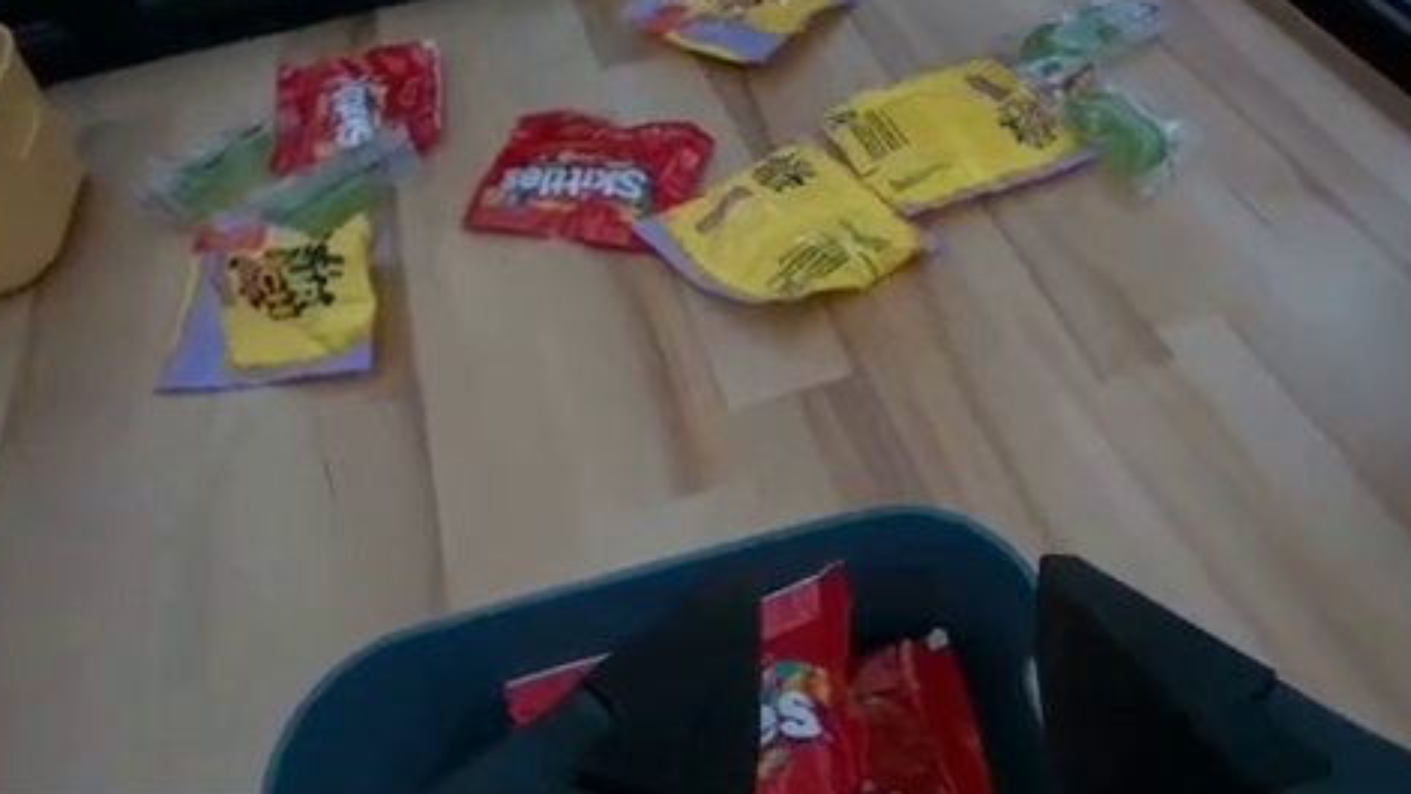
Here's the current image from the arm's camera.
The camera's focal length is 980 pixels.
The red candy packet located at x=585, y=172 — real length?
Approx. 8.2 cm.

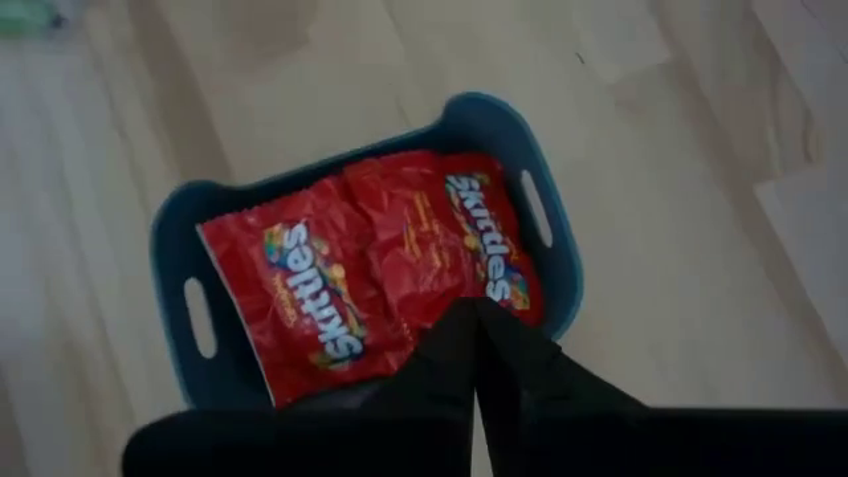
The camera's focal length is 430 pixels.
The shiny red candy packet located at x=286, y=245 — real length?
Approx. 7.9 cm.

